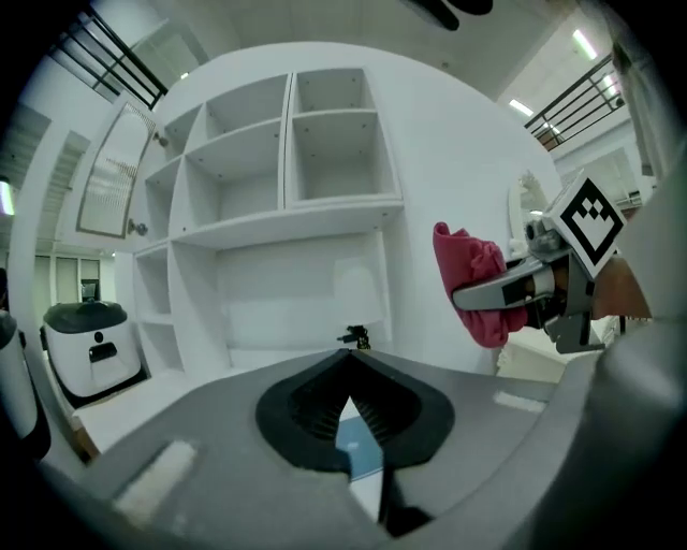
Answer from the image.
please estimate depth for the surface at [275, 281]
Reply in plain English.
The camera is separated from the surface at [275, 281] by 23.3 in.
How far away from the viewer does the surface at [319, 234] sit? Reply in plain English.
The depth of the surface at [319, 234] is 21.8 in.
How much distance separates the camera from the surface at [349, 345]? Reply in plain English.
The depth at the surface at [349, 345] is 22.8 in.
